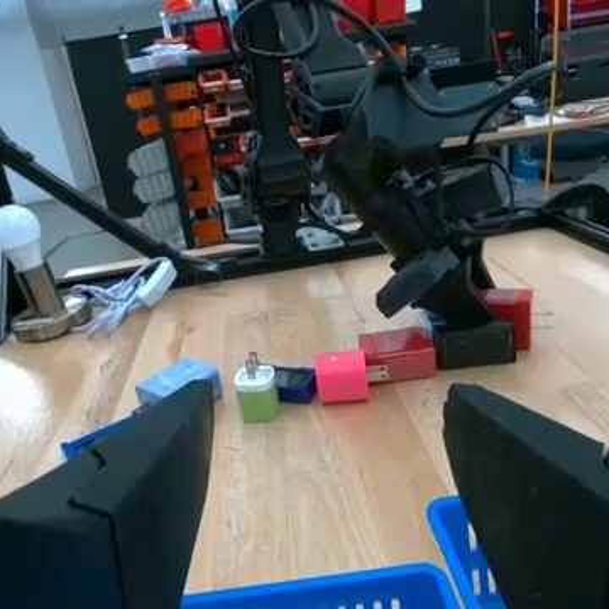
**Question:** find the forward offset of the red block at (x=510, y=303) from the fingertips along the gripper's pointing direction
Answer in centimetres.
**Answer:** 32.0 cm

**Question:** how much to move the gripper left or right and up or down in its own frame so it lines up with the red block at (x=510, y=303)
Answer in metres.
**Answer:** 0.181 m to the right, 0.097 m down

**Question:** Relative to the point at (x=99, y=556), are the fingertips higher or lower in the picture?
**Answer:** higher

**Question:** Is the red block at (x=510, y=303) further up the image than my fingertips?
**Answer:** yes

